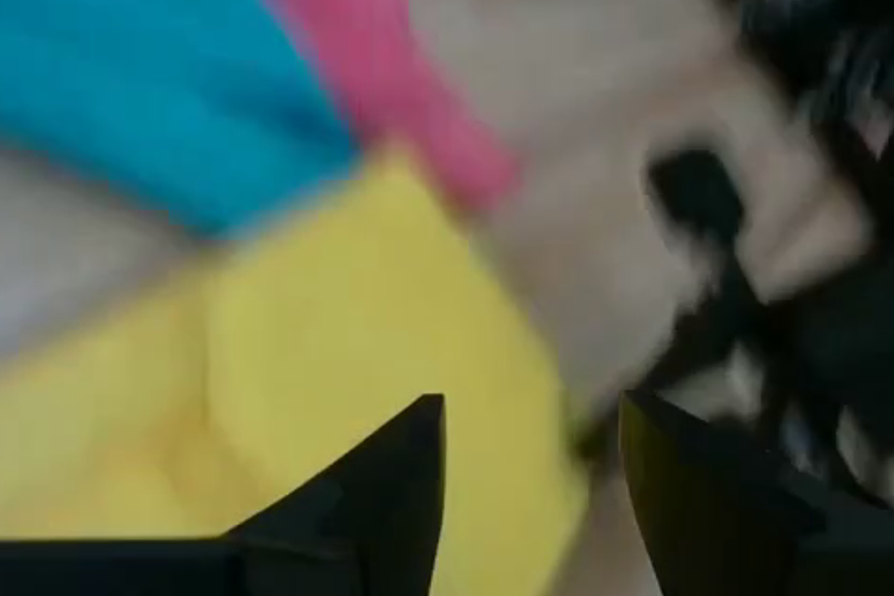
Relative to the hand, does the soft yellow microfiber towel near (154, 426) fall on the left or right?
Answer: left
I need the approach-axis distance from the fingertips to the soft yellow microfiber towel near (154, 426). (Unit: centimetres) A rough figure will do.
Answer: 7 cm
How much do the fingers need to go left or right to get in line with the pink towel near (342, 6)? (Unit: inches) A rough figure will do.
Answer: left by 3 in
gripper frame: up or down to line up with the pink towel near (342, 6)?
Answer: up
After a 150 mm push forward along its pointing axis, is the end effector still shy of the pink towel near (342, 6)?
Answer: yes
